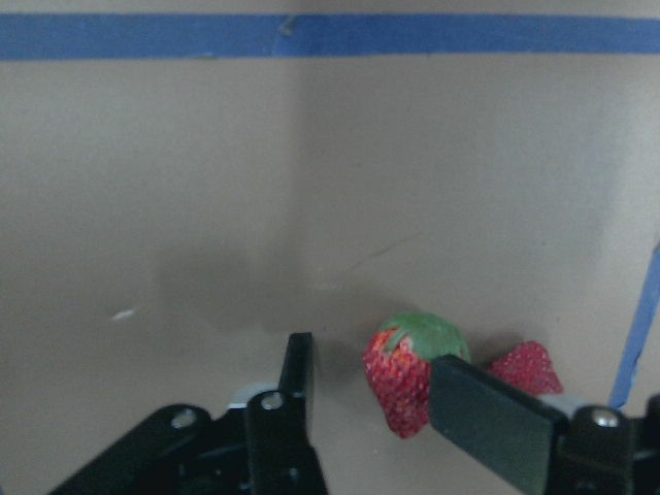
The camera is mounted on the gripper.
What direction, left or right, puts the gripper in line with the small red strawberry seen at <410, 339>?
Right.
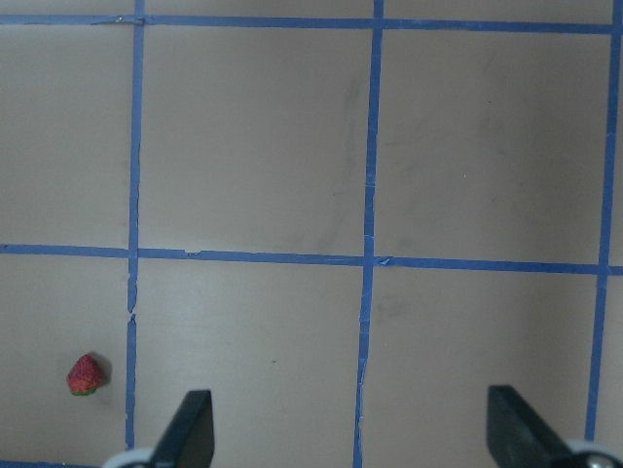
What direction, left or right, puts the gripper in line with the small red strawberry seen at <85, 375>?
Left.
